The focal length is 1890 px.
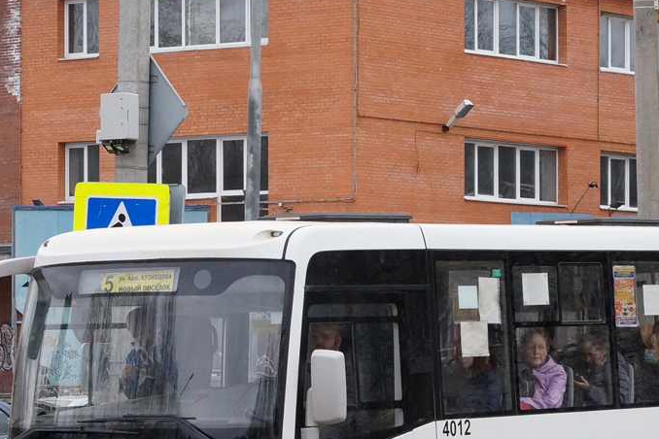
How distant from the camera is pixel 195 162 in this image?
41.8m

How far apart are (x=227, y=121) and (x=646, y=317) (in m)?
29.0

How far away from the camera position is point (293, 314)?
10500 mm

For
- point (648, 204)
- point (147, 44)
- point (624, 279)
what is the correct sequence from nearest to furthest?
point (624, 279) → point (147, 44) → point (648, 204)

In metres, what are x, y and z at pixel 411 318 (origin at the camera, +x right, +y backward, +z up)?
(0.49, -11.17, -0.58)

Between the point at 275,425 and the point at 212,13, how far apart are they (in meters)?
32.1

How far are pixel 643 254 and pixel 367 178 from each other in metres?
27.0

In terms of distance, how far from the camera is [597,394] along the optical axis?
12.2 m

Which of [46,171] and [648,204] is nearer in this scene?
[648,204]

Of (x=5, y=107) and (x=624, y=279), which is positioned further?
(x=5, y=107)

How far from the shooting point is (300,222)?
36.3ft

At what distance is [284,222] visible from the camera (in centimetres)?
1104

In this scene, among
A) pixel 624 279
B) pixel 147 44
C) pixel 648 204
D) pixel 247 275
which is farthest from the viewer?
pixel 648 204

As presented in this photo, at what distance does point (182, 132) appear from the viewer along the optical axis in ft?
137

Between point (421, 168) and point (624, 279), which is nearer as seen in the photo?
point (624, 279)

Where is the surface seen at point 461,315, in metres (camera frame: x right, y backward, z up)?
(0.80, -11.48, -0.58)

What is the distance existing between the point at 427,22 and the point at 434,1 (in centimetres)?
54

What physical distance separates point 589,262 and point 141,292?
3.18 m

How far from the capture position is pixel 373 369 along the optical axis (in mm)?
10859

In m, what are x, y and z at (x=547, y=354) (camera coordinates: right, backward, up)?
(1.38, -11.92, -0.86)

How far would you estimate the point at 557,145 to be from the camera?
43549mm

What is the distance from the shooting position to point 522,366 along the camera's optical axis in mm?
11721

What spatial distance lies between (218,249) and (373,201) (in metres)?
28.9
